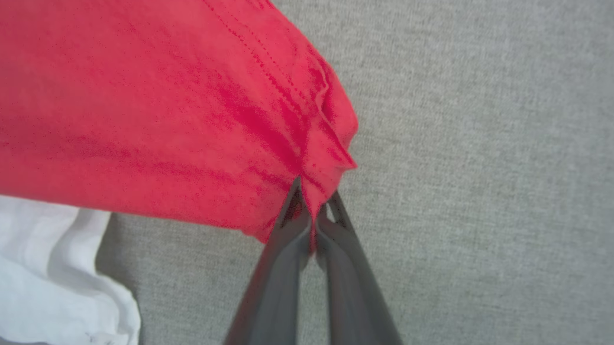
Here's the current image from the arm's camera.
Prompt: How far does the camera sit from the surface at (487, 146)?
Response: roughly 13.3cm

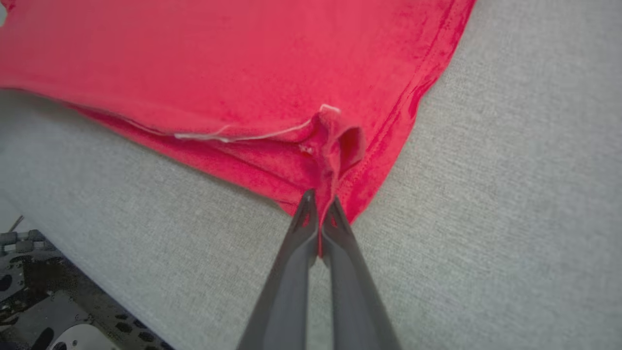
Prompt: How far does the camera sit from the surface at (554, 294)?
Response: roughly 11.7cm

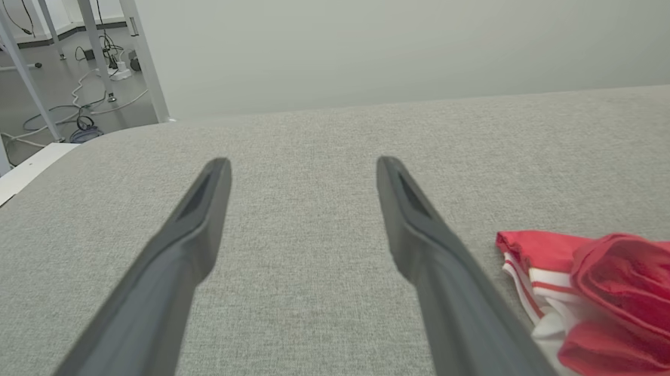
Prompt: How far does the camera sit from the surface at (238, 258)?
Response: roughly 27.4cm

